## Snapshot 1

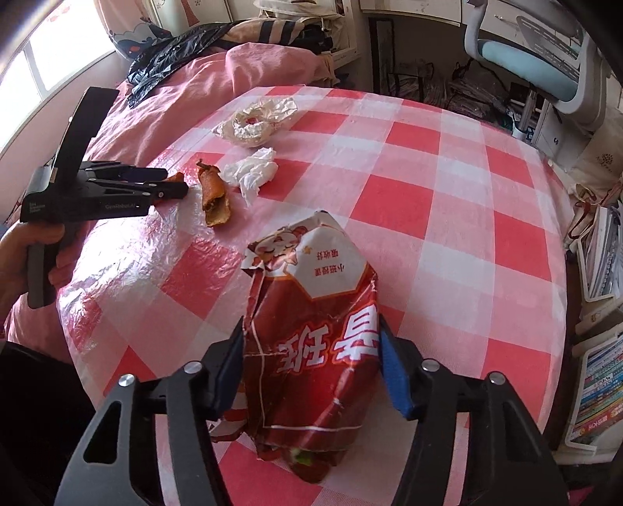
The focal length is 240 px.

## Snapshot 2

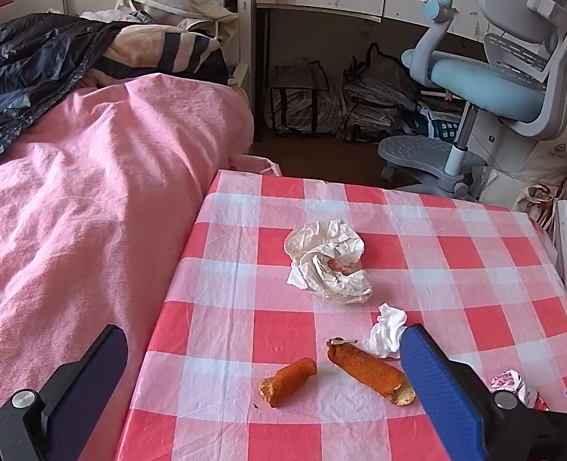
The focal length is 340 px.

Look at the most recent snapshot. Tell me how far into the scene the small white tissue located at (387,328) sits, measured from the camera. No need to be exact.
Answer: About 287 mm
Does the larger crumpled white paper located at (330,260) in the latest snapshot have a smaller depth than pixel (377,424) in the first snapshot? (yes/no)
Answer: No
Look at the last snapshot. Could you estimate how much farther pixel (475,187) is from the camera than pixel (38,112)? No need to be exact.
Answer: About 532 mm
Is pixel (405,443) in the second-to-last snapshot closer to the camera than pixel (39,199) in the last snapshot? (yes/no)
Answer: Yes
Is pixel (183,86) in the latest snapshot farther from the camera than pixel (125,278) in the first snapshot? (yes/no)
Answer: Yes
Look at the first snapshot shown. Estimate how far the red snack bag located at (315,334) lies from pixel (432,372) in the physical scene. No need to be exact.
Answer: About 53 mm
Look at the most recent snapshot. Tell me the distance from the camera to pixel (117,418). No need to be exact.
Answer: About 213 mm
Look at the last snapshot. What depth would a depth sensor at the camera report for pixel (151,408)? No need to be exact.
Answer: About 225 mm
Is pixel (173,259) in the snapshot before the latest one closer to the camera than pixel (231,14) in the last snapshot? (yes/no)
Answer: Yes
